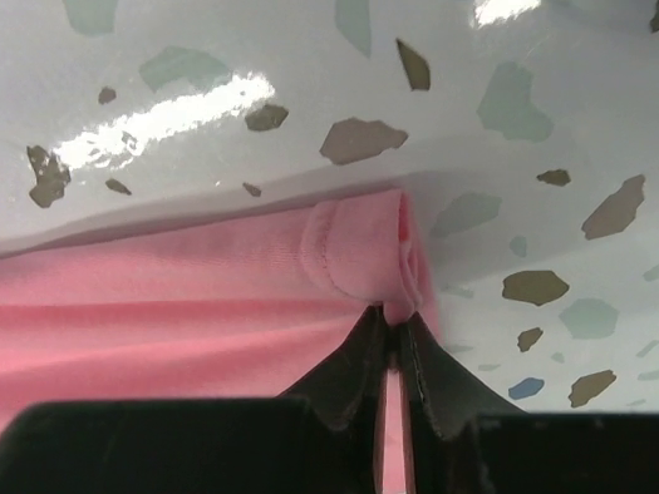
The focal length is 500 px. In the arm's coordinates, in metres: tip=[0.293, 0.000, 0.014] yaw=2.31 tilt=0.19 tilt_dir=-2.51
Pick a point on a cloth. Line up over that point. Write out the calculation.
Cloth: pixel (225, 307)
Going straight down, the gripper lands at: (392, 295)
Offset right in the image ≈ -0.051 m
Offset up in the image ≈ 0.002 m
Image right, in the arm's axes = (cos(yaw), sin(yaw)) = (cos(2.31), sin(2.31)) = (-0.674, 0.739)
Image up, in the arm's axes = (-sin(yaw), cos(yaw)) = (-0.739, -0.674)
Move = offset right · image right + offset up · image up = -0.051 · (-0.674, 0.739) + 0.002 · (-0.739, -0.674) = (0.033, -0.039) m
Target = tip + move = (0.293, 0.000) + (0.033, -0.039) = (0.326, -0.039) m
Distance to move = √(0.033² + (-0.039)²) = 0.051 m
Lined up already (within 0.02 m)? 0.051 ≥ 0.02, so no
